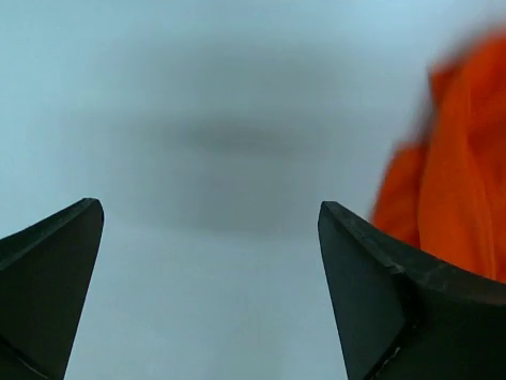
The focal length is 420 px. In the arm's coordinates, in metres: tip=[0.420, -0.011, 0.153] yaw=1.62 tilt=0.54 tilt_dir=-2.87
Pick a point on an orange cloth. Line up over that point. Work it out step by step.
Orange cloth: at (479, 196)
Spot straight below the gripper: (244, 115)
Error right in the image ≈ 0.151 m
Error up in the image ≈ -0.044 m
Image right, in the arm's axes = (cos(yaw), sin(yaw)) = (cos(1.62), sin(1.62)) = (-0.049, 0.999)
Image up, in the arm's axes = (-sin(yaw), cos(yaw)) = (-0.999, -0.049)
Move = error right × image right + error up × image up = 0.151 × (-0.049, 0.999) + (-0.044) × (-0.999, -0.049) = (0.037, 0.153) m
Target = tip + move = (0.420, -0.011) + (0.037, 0.153) = (0.457, 0.142) m
Length of the move = √(0.037² + 0.153²) = 0.157 m
Lined up to begin with (within 0.02 m)? 0.157 ≥ 0.02, so no
